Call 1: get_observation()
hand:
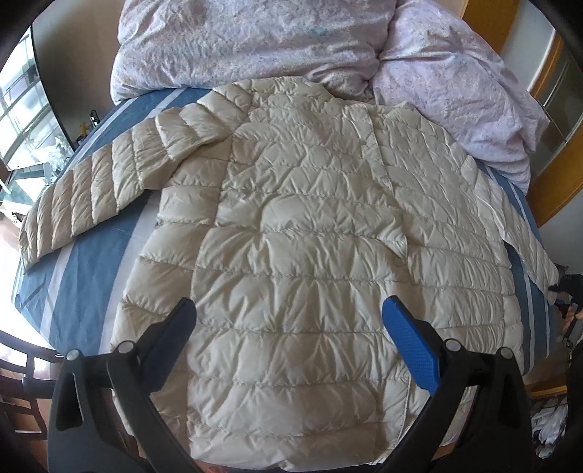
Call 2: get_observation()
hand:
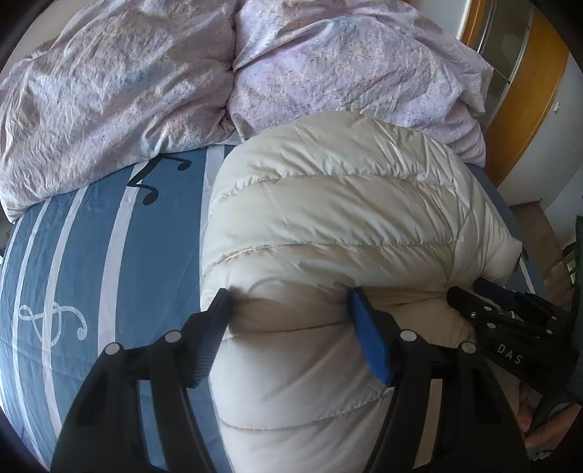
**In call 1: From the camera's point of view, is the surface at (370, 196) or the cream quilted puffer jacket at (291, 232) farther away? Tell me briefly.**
The surface at (370, 196), I'd say.

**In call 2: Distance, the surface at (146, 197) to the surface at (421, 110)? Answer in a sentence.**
The distance is about 44.0cm.

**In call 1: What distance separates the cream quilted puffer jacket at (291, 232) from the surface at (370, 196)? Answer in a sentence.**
That's roughly 10.6cm.

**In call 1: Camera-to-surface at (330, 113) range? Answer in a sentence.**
It's roughly 32.5cm from the lens.

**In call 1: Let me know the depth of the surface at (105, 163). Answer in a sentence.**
The camera is 24.0cm from the surface at (105, 163).

